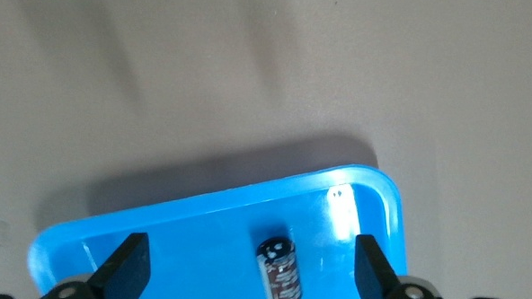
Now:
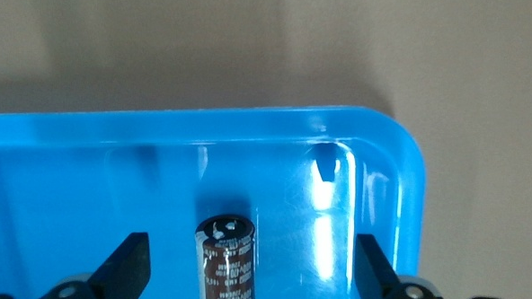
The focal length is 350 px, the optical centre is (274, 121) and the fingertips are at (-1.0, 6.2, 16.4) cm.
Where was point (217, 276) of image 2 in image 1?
[277, 281]
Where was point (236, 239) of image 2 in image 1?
[285, 256]
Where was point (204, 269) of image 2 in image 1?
[268, 279]
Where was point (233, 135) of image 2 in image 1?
[272, 196]
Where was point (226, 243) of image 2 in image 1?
[280, 261]
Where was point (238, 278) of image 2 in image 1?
[290, 280]
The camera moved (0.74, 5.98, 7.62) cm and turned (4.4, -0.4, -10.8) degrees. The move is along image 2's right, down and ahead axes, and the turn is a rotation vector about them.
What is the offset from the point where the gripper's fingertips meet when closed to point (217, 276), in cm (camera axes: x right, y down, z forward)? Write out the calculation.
Match in image 1: (277, 281)
Lens distortion: small
Corrected for the turn = (277, 281) rotated by (-4.4, 0.4, 10.8) degrees = (246, 312)
Disparity in y = 312 - 276 = 36 px
Pixels from centre = 312 - 121 = 191 px
Depth = (focal length * move down - pixels from centre * move ahead) / disparity = (350 * 5.98 - 191 * 7.62) / 36 = (2093 - 1455.42) / 36 = 637.58 / 36 = 17.7 cm
Right of the camera = (x - centre x) * depth / focal length = (217 - 274) * 17.7 / 350 = -2.9 cm
Down from the camera = (y - centre y) * depth / focal length = (276 - 121) * 17.7 / 350 = 7.8 cm
Offset = (right, down, depth) - fingertips = (-2.9, 7.8, 17.7) - (-1.0, 6.2, 16.4) = (-1.9, 1.6, 1.3) cm
Would the fingertips close on that exact spot? maybe
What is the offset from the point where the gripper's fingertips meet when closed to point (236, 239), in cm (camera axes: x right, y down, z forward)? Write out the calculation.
Match in image 1: (285, 256)
Lens distortion: small
Corrected for the turn = (285, 256) rotated by (-4.4, 0.4, 10.8) degrees = (259, 288)
Disparity in y = 288 - 239 = 49 px
Pixels from centre = 288 - 121 = 167 px
Depth = (focal length * move down - pixels from centre * move ahead) / disparity = (350 * 5.98 - 167 * 7.62) / 49 = (2093 - 1272.54) / 49 = 820.46 / 49 = 16.7 cm
Right of the camera = (x - centre x) * depth / focal length = (236 - 274) * 16.7 / 350 = -1.8 cm
Down from the camera = (y - centre y) * depth / focal length = (239 - 121) * 16.7 / 350 = 5.6 cm
Offset = (right, down, depth) - fingertips = (-1.8, 5.6, 16.7) - (-1.0, 6.2, 16.4) = (-0.8, -0.6, 0.3) cm
Would the fingertips close on that exact spot? yes
